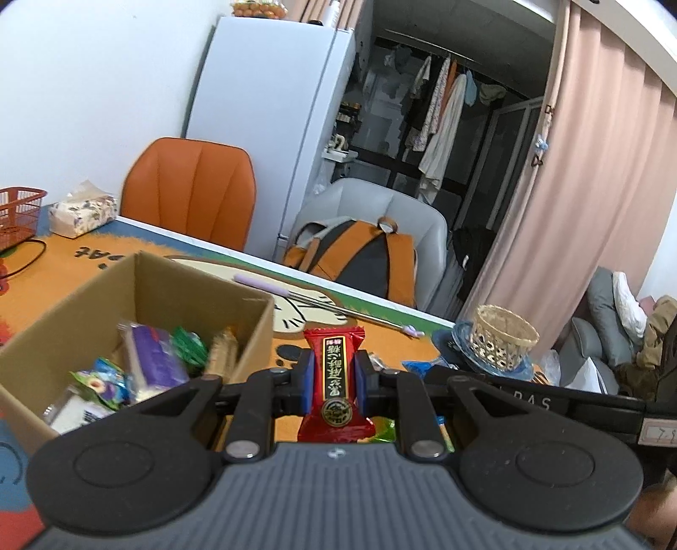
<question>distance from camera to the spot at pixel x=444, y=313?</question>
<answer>Roughly 190.3cm</answer>
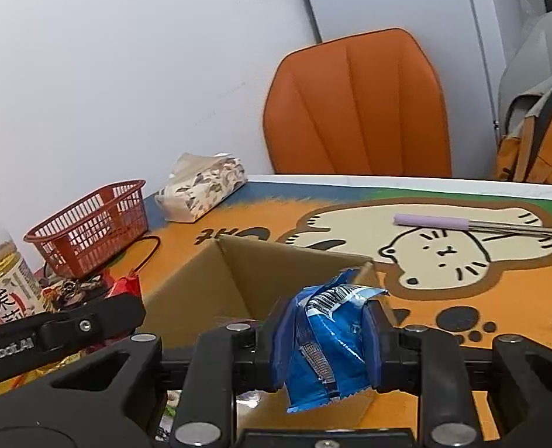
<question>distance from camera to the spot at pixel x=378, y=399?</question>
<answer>Roughly 29.0cm</answer>
